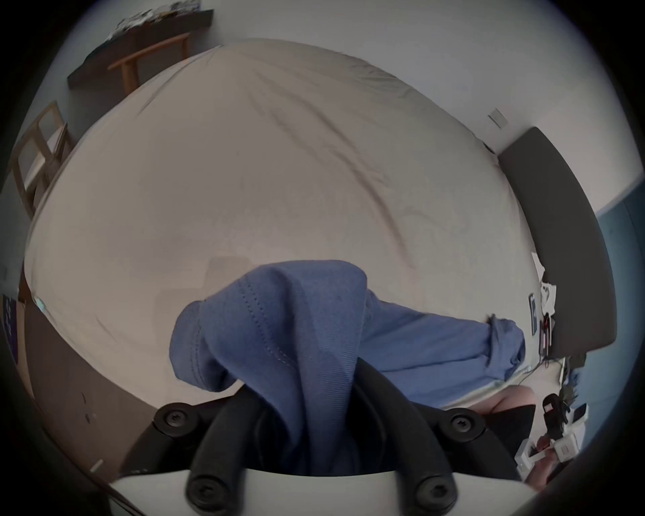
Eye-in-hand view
closer to camera (the spot at (396, 198) vs the spot at (202, 394))	The spot at (202, 394).
sensor-to-spot at (425, 241) distance	343 mm.
depth of the spot at (448, 264)	338 mm.
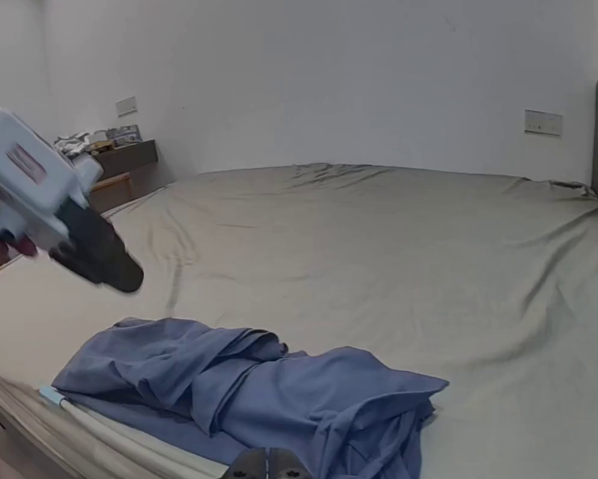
closer to camera (the spot at (121, 198) vs the spot at (476, 430))	The spot at (476, 430).
sensor-to-spot at (302, 365) distance	277 mm.
depth of the spot at (448, 111)	1330 mm.
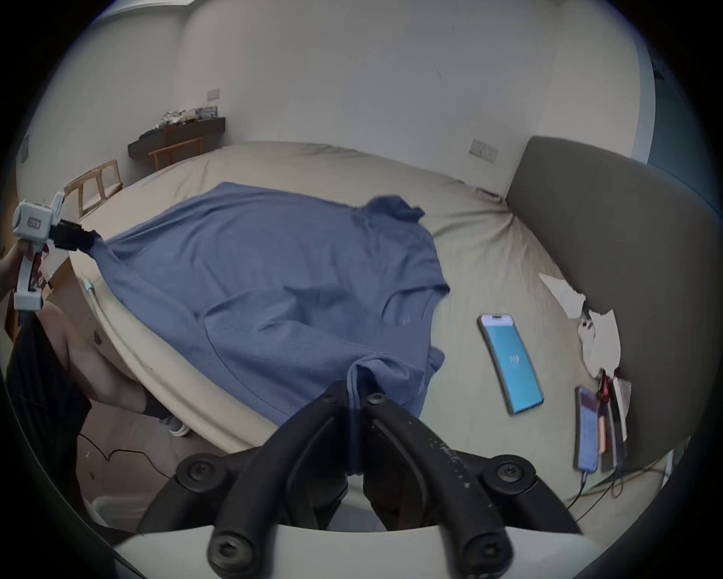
closer to camera (the spot at (442, 418) vs the spot at (351, 213))	The spot at (442, 418).
sensor-to-spot at (425, 233) distance	354 mm.
depth of the spot at (255, 199)	333 mm.
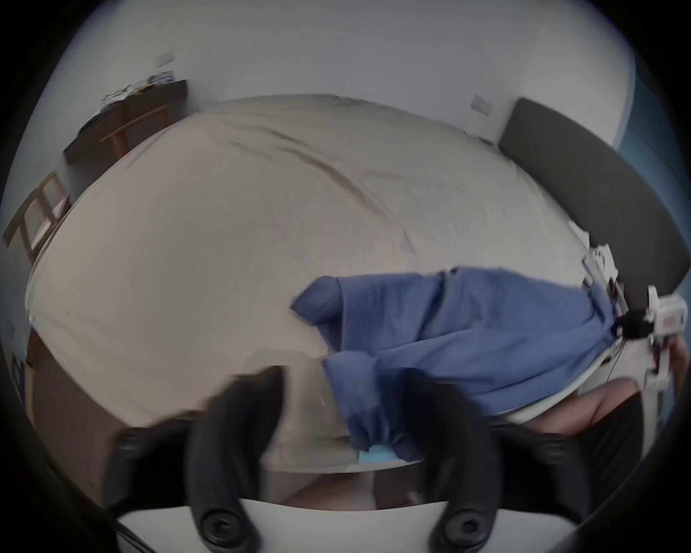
closer to camera (the spot at (230, 140) vs the spot at (239, 227))	The spot at (239, 227).
sensor-to-spot at (213, 175) distance	294 mm.
depth of the spot at (240, 154)	366 mm.
